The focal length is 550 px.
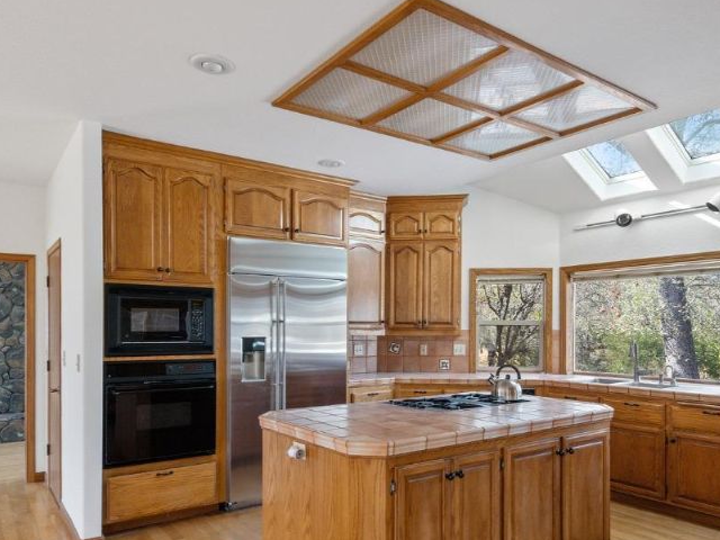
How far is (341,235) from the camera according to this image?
4.60 meters

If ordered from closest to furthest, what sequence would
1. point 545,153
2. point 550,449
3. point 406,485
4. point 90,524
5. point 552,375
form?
point 406,485 < point 550,449 < point 90,524 < point 545,153 < point 552,375

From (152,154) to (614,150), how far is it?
3.56 metres

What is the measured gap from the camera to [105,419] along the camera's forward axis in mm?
3352

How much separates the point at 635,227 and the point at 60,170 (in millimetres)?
4520

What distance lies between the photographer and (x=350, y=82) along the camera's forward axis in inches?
112

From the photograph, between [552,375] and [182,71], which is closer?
[182,71]

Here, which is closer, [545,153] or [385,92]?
[385,92]

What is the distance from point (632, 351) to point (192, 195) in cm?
369

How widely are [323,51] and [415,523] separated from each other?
2030mm

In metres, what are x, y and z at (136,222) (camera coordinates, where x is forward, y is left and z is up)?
(3.64, 1.44, 0.28)

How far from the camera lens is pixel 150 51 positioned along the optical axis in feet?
8.42

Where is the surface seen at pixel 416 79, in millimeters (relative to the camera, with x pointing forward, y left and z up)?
(2760, -274, 891)

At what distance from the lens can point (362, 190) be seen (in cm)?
507

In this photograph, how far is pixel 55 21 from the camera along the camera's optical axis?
2329 mm

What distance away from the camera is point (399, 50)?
8.17 ft

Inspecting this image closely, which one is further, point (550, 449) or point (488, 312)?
point (488, 312)

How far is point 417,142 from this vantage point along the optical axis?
12.2 feet

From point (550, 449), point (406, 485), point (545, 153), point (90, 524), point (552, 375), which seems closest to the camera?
point (406, 485)

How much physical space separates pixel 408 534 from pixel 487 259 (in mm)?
3601

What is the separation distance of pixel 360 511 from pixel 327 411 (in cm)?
76

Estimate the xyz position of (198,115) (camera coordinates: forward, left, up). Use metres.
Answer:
(3.29, 0.92, 0.86)

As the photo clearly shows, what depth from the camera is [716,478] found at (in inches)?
134
